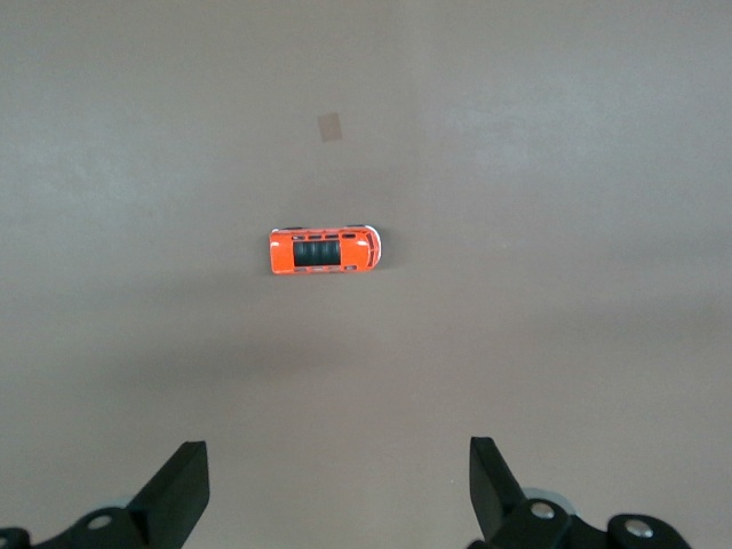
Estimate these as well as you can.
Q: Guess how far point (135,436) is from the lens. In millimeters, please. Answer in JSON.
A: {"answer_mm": 575}
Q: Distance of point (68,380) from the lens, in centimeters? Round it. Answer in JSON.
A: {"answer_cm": 56}
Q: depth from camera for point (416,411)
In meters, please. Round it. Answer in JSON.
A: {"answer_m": 0.57}
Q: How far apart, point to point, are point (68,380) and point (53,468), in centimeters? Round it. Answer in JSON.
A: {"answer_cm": 13}
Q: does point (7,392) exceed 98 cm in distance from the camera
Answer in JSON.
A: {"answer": false}
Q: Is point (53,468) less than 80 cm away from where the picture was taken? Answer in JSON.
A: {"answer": true}
